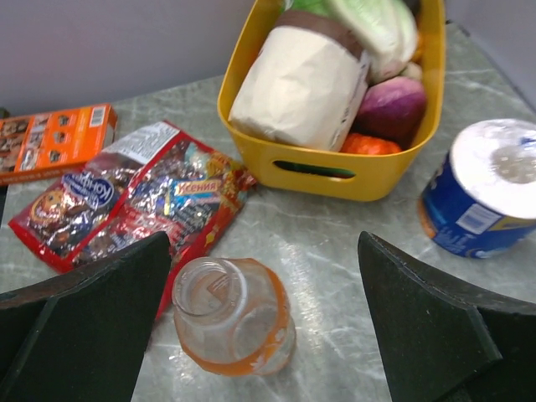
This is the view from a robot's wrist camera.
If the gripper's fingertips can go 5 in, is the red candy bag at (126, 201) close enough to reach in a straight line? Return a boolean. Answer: False
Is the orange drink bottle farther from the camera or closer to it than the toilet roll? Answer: Closer
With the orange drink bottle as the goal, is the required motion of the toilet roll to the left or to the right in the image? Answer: Left
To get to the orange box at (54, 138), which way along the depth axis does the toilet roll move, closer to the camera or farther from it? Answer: Farther
